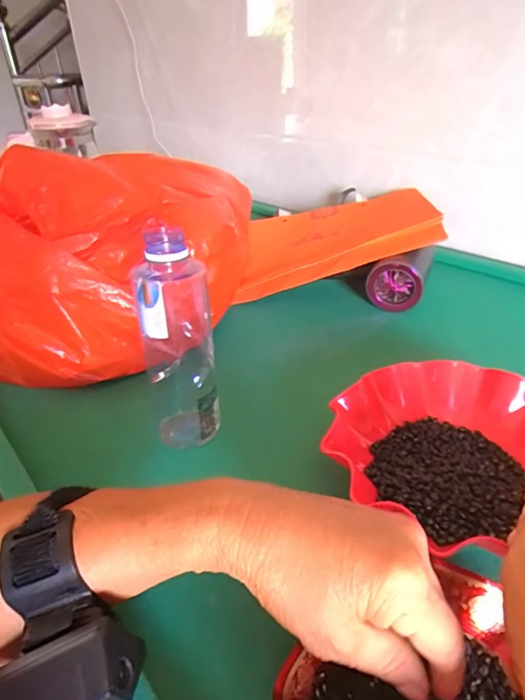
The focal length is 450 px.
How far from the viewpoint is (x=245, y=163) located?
1.019 meters

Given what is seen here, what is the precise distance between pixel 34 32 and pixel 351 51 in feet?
6.952

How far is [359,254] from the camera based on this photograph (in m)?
0.568

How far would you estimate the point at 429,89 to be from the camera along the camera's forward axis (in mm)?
625

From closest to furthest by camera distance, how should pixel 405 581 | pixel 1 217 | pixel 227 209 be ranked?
pixel 405 581
pixel 1 217
pixel 227 209

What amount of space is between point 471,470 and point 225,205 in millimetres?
377

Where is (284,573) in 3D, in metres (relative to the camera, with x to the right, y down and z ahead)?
(0.009, 0.093, 0.188)

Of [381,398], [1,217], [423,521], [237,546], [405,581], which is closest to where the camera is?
[405,581]

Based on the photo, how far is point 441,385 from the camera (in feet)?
1.301

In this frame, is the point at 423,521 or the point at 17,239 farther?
the point at 17,239

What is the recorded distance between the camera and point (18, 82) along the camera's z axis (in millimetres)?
2248

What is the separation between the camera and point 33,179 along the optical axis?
1.345ft

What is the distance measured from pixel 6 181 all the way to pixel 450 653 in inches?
18.86

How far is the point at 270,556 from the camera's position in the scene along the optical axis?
0.191m

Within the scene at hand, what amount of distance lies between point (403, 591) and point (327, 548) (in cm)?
3.2

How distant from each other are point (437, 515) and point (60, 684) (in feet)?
0.737

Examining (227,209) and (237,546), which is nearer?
(237,546)

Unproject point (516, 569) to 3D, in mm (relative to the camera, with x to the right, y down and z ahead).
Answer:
(104, 90, 185)

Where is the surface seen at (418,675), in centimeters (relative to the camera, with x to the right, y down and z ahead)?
(6.9, 14.4, 19.9)

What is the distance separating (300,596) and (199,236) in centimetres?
35.3

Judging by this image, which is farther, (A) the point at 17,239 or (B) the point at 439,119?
(B) the point at 439,119

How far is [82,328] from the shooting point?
0.444 metres

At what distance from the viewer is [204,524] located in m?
0.204
